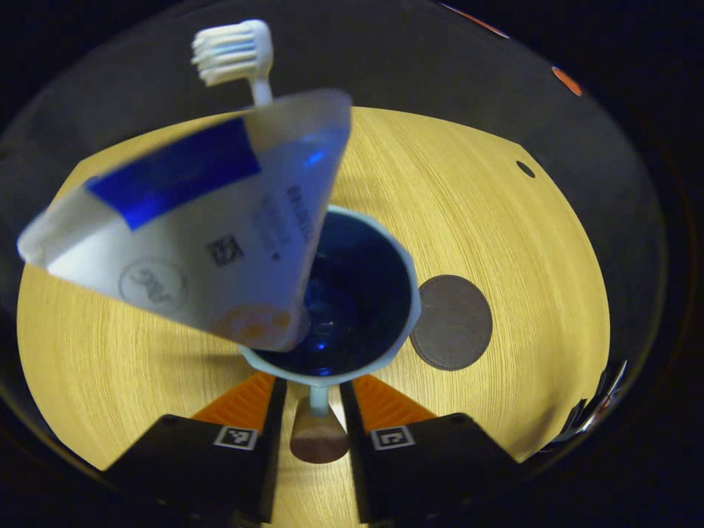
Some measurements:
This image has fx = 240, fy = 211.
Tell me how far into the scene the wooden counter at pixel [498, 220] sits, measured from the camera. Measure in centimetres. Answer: About 33.3 centimetres.
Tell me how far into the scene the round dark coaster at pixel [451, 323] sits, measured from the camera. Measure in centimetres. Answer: About 23.2 centimetres.
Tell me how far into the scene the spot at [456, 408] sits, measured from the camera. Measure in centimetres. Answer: About 18.9 centimetres.
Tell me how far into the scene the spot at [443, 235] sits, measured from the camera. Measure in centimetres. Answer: About 28.4 centimetres.
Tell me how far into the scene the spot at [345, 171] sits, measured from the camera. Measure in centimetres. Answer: About 31.0 centimetres.
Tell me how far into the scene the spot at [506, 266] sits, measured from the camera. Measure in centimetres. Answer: About 28.7 centimetres.
